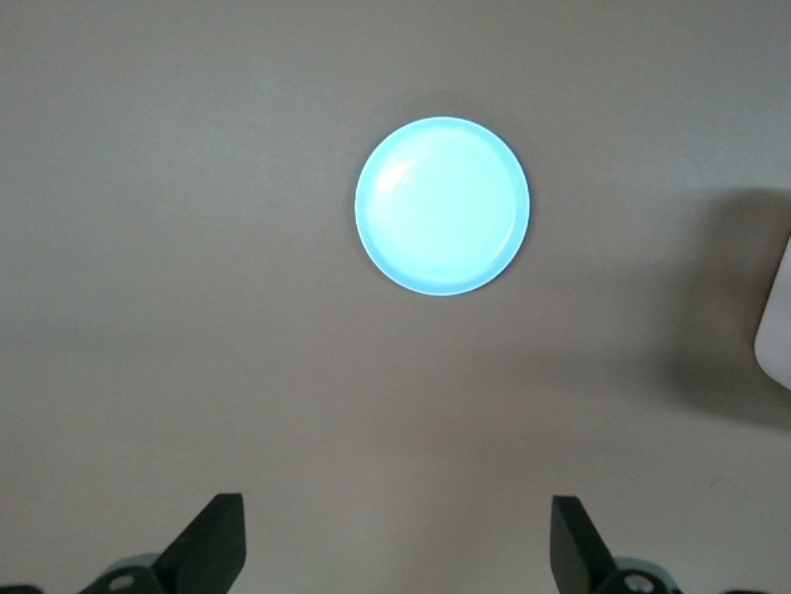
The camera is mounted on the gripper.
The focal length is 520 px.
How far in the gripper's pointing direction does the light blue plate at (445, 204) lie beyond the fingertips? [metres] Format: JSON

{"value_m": 0.411}

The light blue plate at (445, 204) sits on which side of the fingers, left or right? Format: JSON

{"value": "right"}

